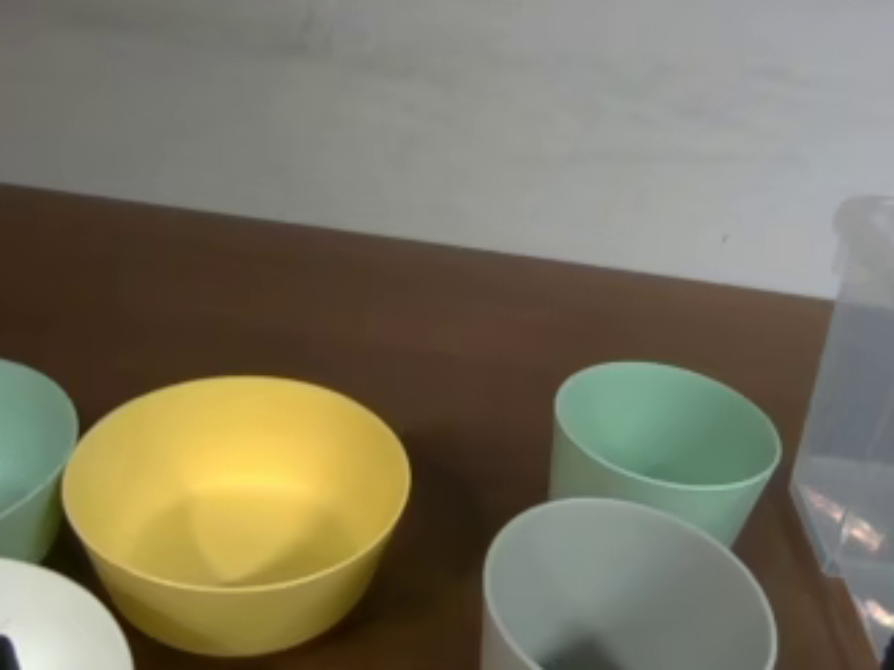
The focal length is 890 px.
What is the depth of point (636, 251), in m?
0.616
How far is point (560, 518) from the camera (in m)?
0.257
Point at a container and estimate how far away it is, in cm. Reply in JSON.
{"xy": [238, 477], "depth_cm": 36.9}
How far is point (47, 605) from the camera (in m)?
0.254
